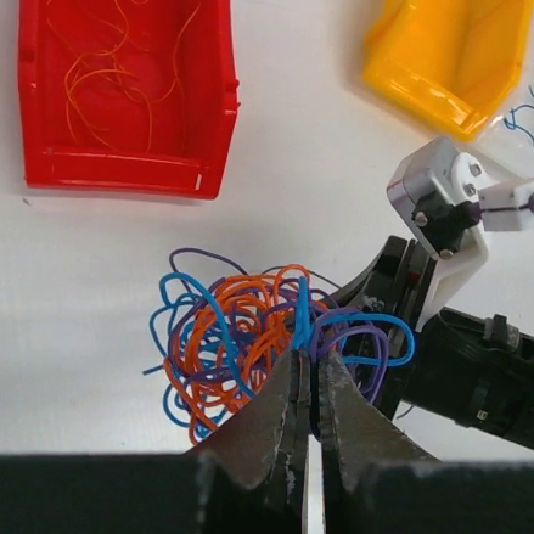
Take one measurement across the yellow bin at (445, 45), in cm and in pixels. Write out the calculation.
Actual size ~ 13.8 cm
Opposite edges: (365, 69), (521, 69)
Apparent size = 521 - 365 = 156 px
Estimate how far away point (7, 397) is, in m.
0.330
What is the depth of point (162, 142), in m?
0.380
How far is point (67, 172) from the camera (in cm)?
32.4
